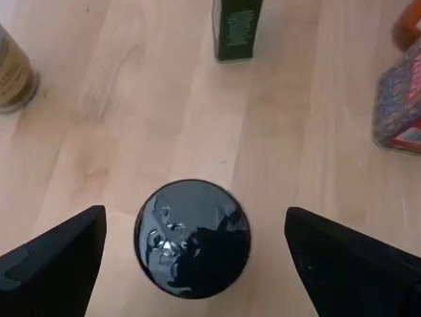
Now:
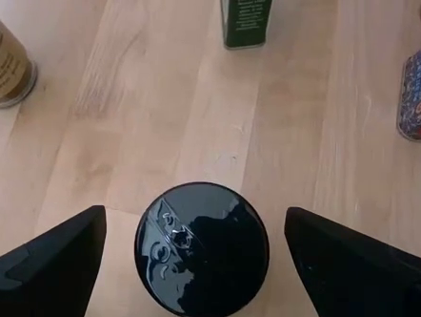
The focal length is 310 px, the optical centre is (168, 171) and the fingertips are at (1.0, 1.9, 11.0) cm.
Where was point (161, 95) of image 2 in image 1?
[156, 104]
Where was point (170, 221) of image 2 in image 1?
[166, 213]
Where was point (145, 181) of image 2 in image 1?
[140, 183]
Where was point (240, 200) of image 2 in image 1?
[229, 198]
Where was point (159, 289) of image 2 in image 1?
[156, 272]
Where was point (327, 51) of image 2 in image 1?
[309, 65]
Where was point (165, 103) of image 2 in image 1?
[160, 111]
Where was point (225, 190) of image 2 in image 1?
[215, 187]
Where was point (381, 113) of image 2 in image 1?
[357, 123]
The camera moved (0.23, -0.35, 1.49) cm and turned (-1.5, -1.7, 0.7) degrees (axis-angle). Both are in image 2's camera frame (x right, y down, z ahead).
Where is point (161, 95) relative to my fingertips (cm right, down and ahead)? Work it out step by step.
Same point in image 1: (156, 104)
Lens distortion: small
Corrected for the turn = (156, 104) rotated by (1.5, 1.7, -0.7) degrees = (164, 96)
Parallax in x = 164 − 161 = 3 px, too small to triangulate
Estimated depth ≈ 23.8 cm
Right of the camera = (x − centre x) × depth ÷ focal length = (161 − 168) × 23.8 ÷ 310 = -0.5 cm
Down from the camera = (y − centre y) × depth ÷ focal length = (95 − 171) × 23.8 ÷ 310 = -5.8 cm
From the fingertips = (right, down, depth) − fingertips = (-0.5, -5.8, 23.8) − (1.0, 1.9, 11.0) = (-1.5, -7.7, 12.8) cm
Would closing now pinch that exact spot? no
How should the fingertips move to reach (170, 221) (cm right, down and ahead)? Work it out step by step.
Same point in image 1: (166, 213)
Lens distortion: small
Corrected for the turn = (166, 213) rotated by (1.5, 1.7, -0.7) degrees = (176, 205)
Parallax in y = 205 − 221 = -16 px
Pixels from centre = 205 − 171 = 34 px
Depth = (focal length × move down − pixels from centre × move ahead) ÷ parallax = (310 × (-0.35) − 34 × 1.49) ÷ (-16) = (-108.5 − 50.66) ÷ (-16) = -159.16 ÷ (-16) = 9.9 cm
Right of the camera = (x − centre x) × depth ÷ focal length = (170 − 168) × 9.9 ÷ 310 = 0.1 cm
Down from the camera = (y − centre y) × depth ÷ focal length = (221 − 171) × 9.9 ÷ 310 = 1.6 cm
From the fingertips = (right, down, depth) − fingertips = (0.1, 1.6, 9.9) − (1.0, 1.9, 11.0) = (-0.9, -0.3, -1.1) cm
Would closing now pinch that exact spot? yes
